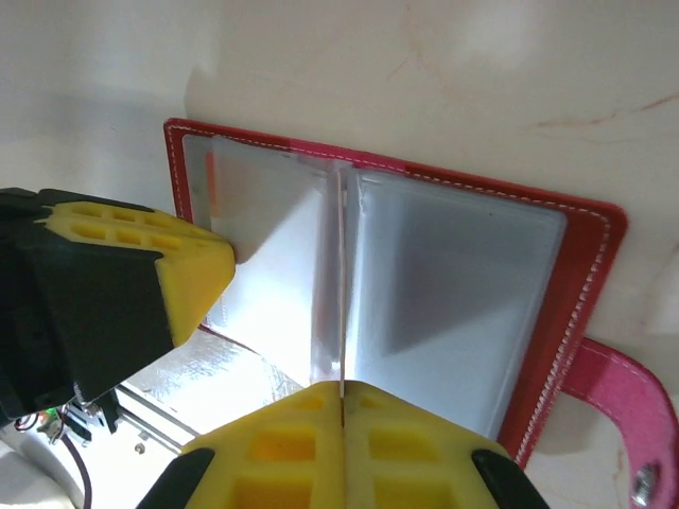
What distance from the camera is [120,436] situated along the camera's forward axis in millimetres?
359

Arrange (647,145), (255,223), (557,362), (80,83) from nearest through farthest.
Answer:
(647,145)
(557,362)
(255,223)
(80,83)

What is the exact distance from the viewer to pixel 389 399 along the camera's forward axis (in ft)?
0.266

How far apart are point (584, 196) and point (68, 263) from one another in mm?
142

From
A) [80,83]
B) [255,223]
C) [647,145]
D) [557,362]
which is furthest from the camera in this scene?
[80,83]

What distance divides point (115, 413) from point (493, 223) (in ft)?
1.169

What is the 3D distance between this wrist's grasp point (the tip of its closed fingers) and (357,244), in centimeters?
5.9

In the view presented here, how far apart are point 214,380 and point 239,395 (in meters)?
0.018

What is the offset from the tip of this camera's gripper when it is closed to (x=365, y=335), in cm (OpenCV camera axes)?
(0.9, -0.4, 5.9)

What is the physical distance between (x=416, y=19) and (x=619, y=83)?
0.050m

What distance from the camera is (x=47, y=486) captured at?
54.1cm

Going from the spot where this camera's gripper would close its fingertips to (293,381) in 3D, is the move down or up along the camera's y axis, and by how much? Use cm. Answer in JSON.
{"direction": "down", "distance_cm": 2.7}

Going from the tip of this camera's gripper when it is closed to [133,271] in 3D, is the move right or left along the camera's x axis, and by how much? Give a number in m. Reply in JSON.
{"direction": "left", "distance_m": 0.065}

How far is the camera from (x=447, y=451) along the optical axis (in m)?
0.063

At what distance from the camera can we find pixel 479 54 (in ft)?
0.339

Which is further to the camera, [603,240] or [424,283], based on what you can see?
[424,283]

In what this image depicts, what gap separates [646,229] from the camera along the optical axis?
10.0 cm

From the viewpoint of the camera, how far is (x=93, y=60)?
0.177 meters

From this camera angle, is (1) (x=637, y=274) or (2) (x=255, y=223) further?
(2) (x=255, y=223)

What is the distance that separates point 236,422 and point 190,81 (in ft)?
0.428

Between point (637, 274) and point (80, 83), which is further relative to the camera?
point (80, 83)

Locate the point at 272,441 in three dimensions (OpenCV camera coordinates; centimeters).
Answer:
(-1.1, 3.2, 7.1)

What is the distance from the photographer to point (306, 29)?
12.3 cm

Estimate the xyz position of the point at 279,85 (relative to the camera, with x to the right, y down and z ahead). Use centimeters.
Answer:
(-1.9, -5.5, 13.6)

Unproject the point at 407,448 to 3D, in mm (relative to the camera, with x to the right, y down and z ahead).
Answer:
(12, 34, 72)

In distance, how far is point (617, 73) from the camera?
0.091 meters

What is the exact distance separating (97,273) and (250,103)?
7.5 centimetres
